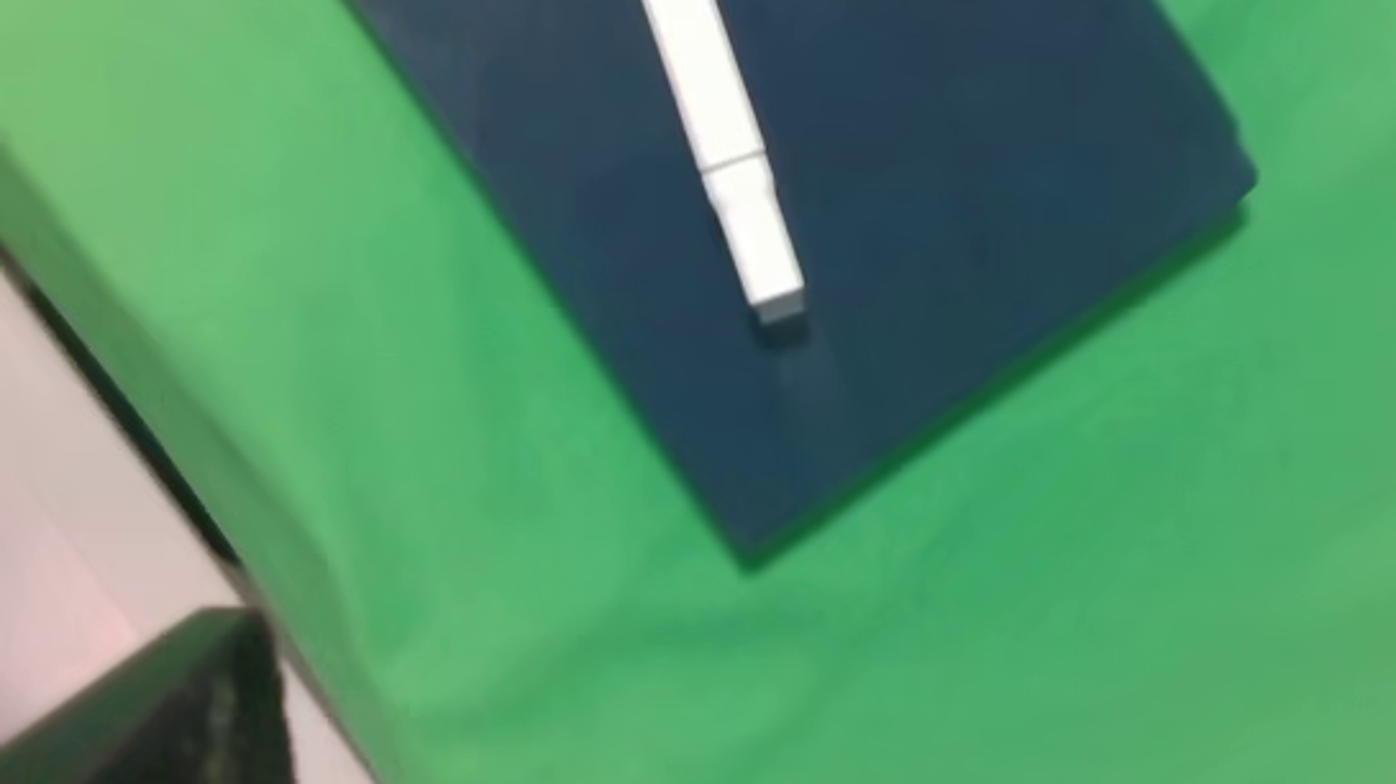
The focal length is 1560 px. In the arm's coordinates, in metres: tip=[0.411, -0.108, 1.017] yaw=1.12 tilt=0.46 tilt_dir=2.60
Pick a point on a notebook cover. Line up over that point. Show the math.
Notebook cover: pixel (1000, 137)
Where the gripper would land: (751, 458)
Error right in the image ~ 0.060 m
Error up in the image ~ 0.078 m
Image right, in the arm's axes = (cos(yaw), sin(yaw)) = (cos(1.12), sin(1.12)) = (0.436, 0.900)
Image up, in the arm's axes = (-sin(yaw), cos(yaw)) = (-0.900, 0.436)
Move = error right * image right + error up * image up = 0.060 * (0.436, 0.900) + 0.078 * (-0.900, 0.436) = (-0.044, 0.088) m
Goal = tip + move = (0.411, -0.108) + (-0.044, 0.088) = (0.367, -0.020) m
Distance to move = sqrt((-0.044)**2 + 0.088**2) = 0.098 m
Lined up before moving (within 0.02 m)? 0.098 >= 0.02, so no
